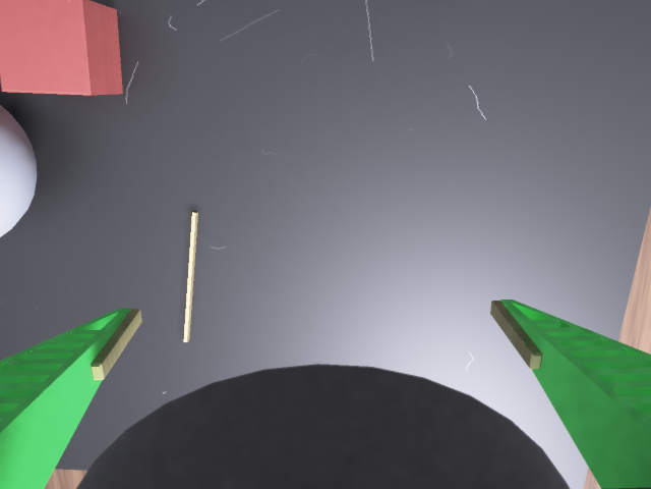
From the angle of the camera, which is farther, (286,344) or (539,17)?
(286,344)

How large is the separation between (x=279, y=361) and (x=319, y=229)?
71mm

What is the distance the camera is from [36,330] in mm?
256

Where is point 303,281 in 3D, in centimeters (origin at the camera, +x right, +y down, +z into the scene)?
(-1.0, 1.8, 24.8)

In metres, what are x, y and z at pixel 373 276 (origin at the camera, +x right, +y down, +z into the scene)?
(0.023, 0.015, 0.247)

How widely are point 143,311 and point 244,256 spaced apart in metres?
0.058

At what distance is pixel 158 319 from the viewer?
25.4 centimetres

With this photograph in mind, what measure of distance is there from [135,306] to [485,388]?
0.589 ft

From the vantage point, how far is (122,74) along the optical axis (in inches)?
8.68

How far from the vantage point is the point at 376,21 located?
0.702ft

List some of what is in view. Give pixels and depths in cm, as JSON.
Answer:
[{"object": "block", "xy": [59, 47], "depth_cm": 18.6}]

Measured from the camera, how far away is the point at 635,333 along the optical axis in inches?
10.06

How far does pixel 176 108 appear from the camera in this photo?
224 mm

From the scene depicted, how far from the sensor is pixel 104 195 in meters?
0.236

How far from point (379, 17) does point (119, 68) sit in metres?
0.110

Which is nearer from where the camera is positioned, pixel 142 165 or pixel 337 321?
pixel 142 165

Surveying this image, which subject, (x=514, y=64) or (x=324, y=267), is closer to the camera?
(x=514, y=64)

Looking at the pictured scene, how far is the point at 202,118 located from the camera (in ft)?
0.740
